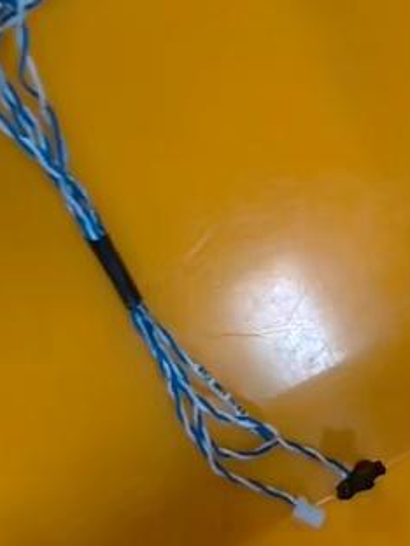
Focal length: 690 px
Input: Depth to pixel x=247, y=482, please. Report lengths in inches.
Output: 7.6 in
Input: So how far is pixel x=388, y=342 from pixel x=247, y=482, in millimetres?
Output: 53 mm
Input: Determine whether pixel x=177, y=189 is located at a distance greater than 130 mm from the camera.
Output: Yes
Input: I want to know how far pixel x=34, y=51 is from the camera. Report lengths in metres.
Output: 0.150 m
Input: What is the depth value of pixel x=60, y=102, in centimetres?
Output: 15.4 cm
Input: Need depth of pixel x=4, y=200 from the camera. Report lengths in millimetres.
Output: 158 mm
